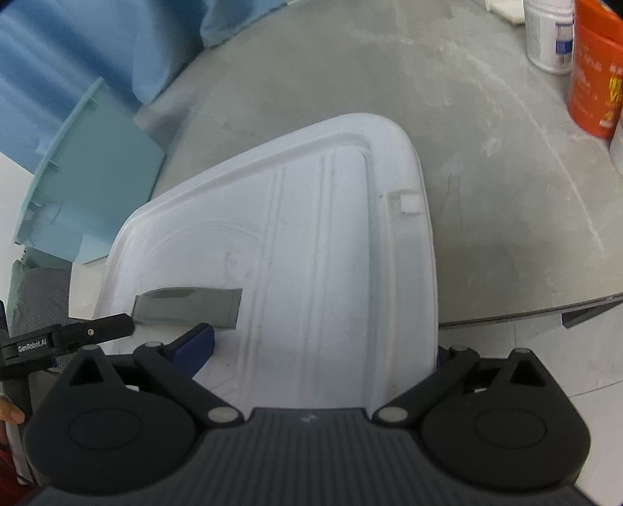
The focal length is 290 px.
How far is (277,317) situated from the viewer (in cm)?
13.5

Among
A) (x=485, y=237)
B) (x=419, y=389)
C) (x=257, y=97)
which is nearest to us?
(x=419, y=389)

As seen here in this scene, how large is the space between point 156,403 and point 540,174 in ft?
0.73

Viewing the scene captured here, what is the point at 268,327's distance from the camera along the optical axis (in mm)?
135

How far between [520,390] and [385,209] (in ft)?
0.28

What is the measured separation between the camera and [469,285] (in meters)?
0.14

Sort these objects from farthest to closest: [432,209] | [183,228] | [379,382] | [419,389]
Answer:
[183,228]
[432,209]
[379,382]
[419,389]

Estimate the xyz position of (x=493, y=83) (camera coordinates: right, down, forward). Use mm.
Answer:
(156, -153, 173)

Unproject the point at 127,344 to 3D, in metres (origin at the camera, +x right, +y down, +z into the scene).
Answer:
(-0.140, 0.062, 0.183)

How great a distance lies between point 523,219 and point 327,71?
0.857 feet

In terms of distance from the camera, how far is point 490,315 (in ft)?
0.43

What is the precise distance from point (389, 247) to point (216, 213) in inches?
4.98

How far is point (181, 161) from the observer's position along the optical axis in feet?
1.18

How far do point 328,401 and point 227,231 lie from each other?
11.8 centimetres

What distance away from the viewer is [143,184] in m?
0.35

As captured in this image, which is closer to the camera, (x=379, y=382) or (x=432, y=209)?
(x=379, y=382)

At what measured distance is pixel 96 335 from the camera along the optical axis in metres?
0.15

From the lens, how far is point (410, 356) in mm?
91

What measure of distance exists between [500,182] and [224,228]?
0.18 meters

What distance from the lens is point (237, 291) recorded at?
0.501 ft

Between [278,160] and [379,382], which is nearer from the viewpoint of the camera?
[379,382]

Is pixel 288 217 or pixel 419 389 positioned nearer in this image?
pixel 419 389

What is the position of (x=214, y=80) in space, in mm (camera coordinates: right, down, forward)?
(-181, -344, 443)
